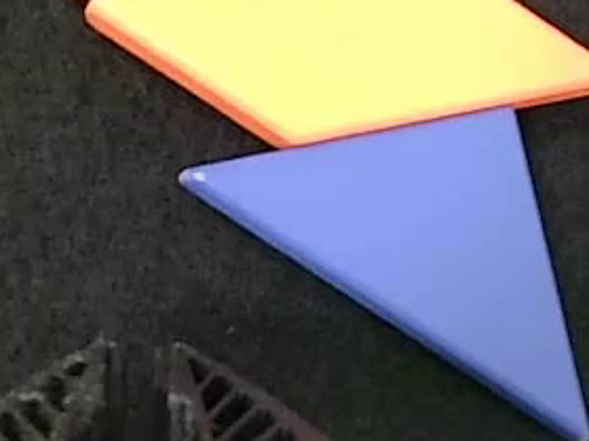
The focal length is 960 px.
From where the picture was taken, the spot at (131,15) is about 0.138 m away.
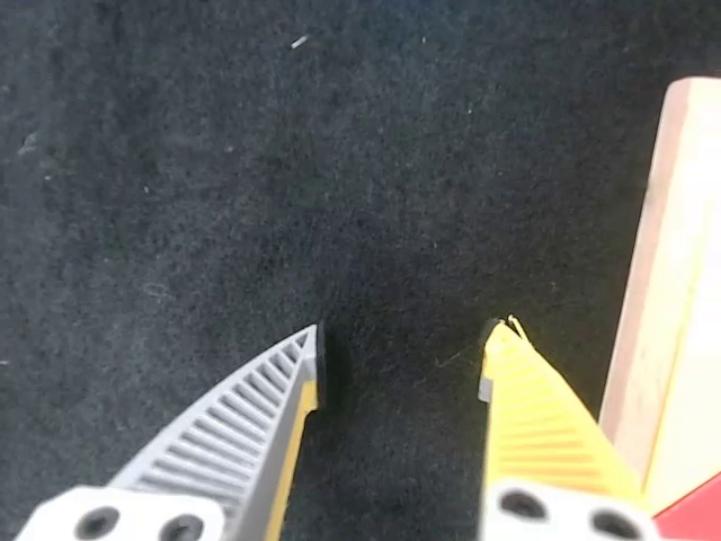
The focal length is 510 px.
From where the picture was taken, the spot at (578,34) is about 0.133 m away.
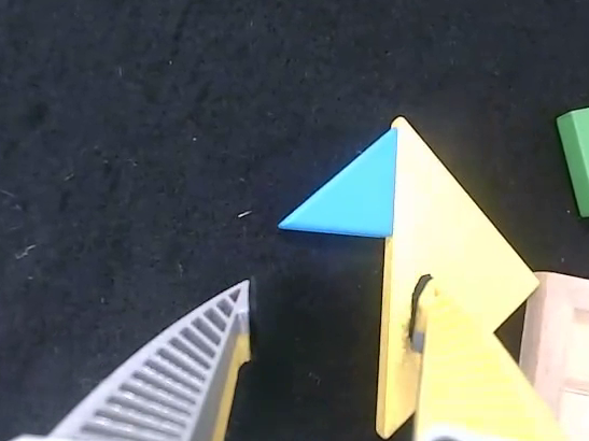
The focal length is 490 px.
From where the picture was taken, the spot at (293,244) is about 0.148 m away.
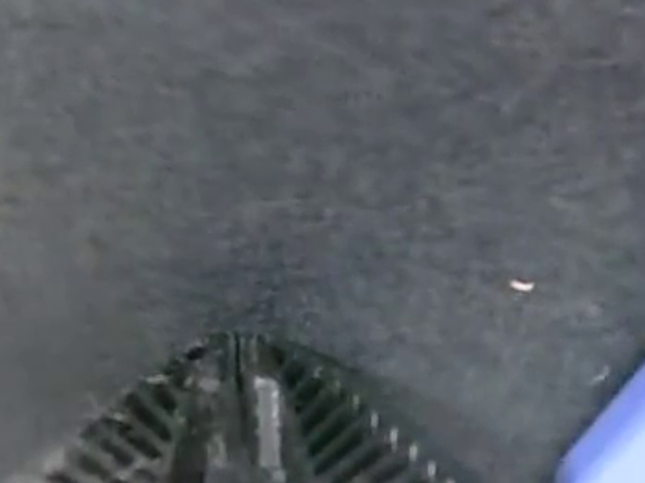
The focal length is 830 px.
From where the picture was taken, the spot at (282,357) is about 0.115 m away.
